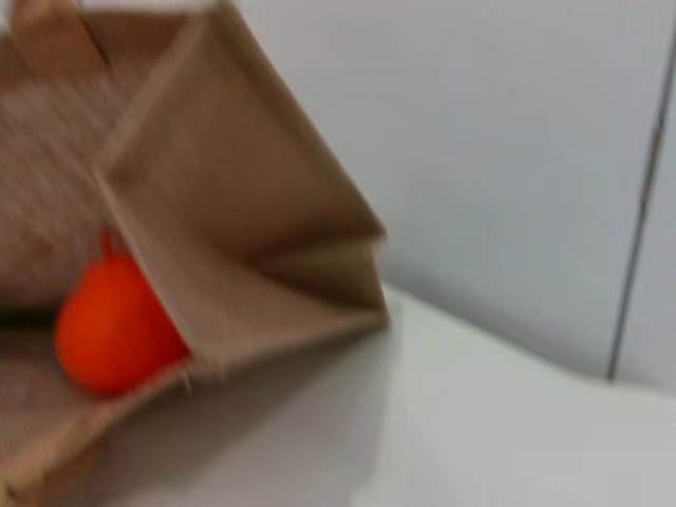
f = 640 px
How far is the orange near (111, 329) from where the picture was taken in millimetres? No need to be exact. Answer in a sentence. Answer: That's 322 mm.
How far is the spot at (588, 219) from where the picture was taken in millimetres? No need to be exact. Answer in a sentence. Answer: That's 331 mm.
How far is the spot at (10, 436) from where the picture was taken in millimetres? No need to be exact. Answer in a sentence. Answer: That's 306 mm.
